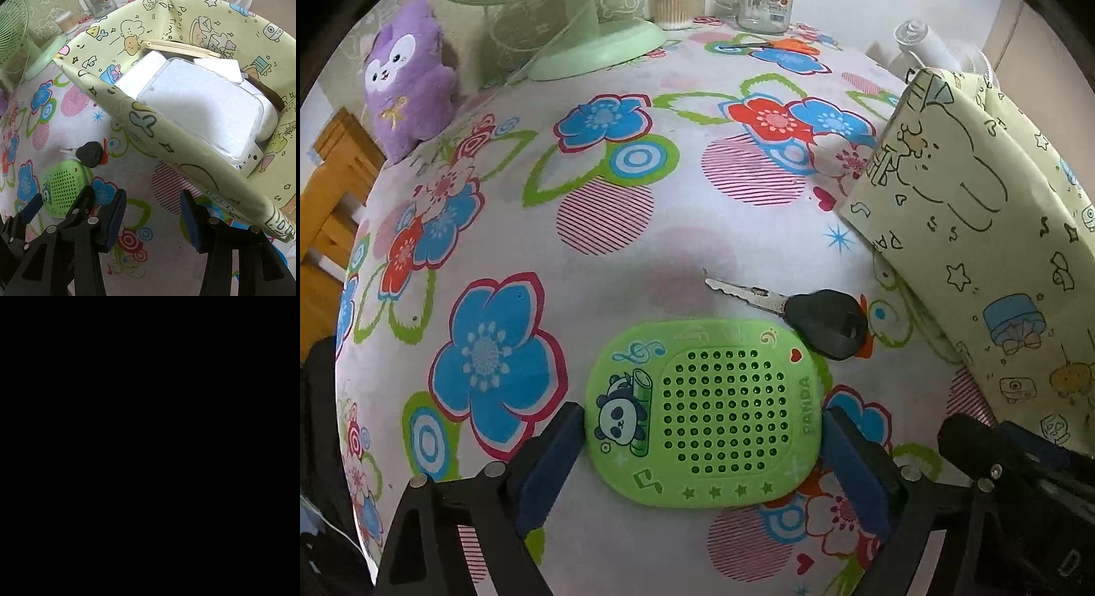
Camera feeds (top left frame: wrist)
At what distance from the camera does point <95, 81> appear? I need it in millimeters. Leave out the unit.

65

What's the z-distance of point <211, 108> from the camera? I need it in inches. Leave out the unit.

3.3

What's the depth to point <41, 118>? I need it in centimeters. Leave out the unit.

20.9

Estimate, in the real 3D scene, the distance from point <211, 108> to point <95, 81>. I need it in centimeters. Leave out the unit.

7.2

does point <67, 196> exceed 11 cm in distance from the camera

Yes.

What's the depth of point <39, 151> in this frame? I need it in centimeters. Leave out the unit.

19.2

